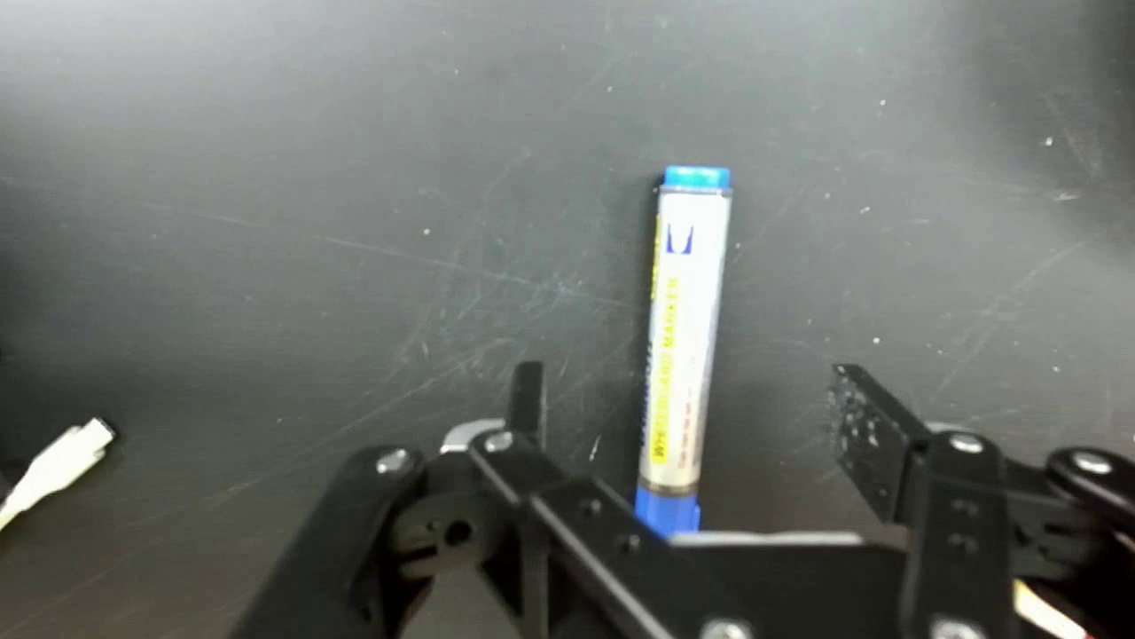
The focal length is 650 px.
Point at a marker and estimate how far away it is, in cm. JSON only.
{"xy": [688, 327], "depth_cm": 17.9}
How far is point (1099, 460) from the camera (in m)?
0.113
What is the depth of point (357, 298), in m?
0.188
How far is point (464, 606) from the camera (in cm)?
21.5
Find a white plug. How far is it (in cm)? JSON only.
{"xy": [66, 470], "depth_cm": 19.3}
